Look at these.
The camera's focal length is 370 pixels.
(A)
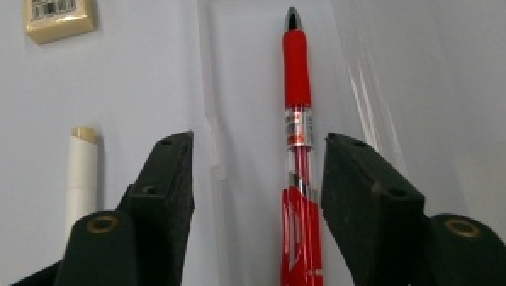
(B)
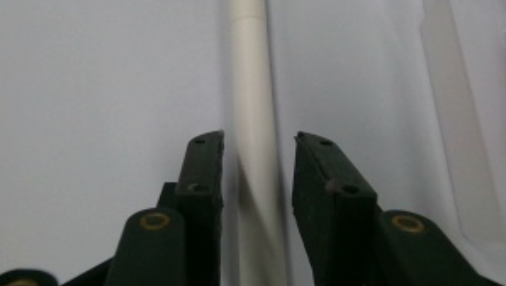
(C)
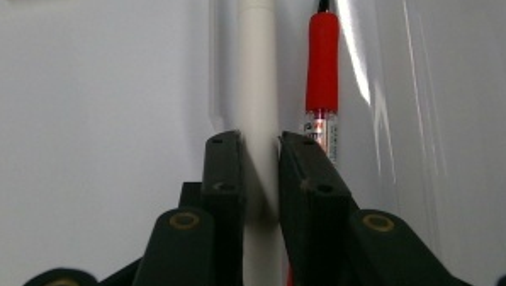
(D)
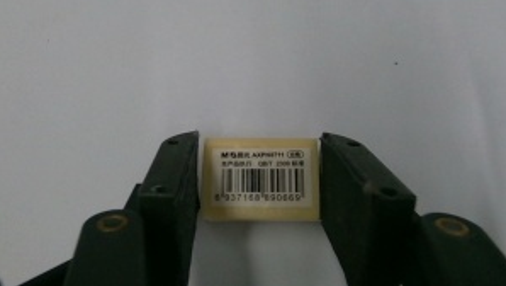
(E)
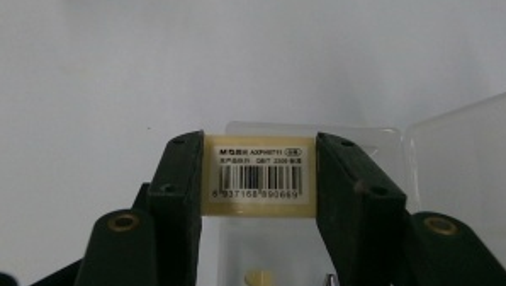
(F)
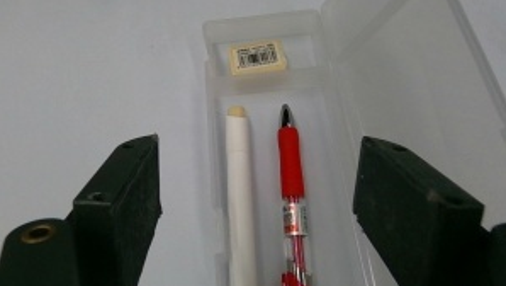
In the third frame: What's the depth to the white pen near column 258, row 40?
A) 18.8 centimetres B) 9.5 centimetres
B
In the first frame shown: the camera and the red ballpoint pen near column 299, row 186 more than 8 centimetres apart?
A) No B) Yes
B
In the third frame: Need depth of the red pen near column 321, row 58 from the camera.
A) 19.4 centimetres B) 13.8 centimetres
B
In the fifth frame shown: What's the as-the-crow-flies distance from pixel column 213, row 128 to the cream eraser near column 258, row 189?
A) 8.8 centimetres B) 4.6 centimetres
A
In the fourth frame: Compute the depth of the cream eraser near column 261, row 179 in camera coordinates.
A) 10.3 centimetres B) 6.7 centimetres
A
